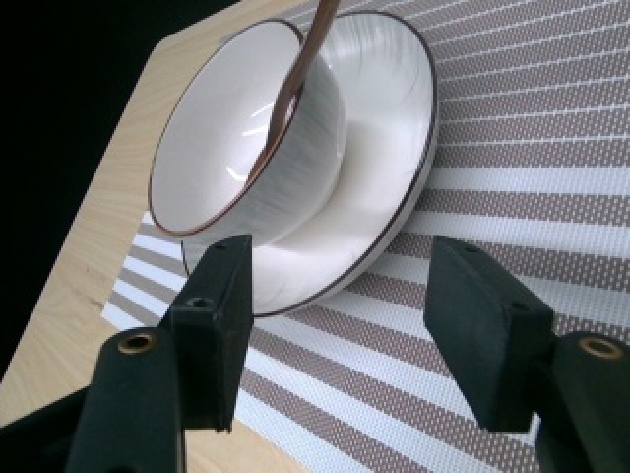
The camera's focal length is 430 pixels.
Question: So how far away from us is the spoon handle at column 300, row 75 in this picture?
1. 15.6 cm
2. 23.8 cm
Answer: 1. 15.6 cm

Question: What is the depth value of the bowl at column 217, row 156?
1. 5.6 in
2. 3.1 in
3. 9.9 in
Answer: 3. 9.9 in

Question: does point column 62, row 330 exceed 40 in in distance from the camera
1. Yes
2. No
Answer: 2. No

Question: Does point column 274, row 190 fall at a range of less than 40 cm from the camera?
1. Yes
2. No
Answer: 1. Yes

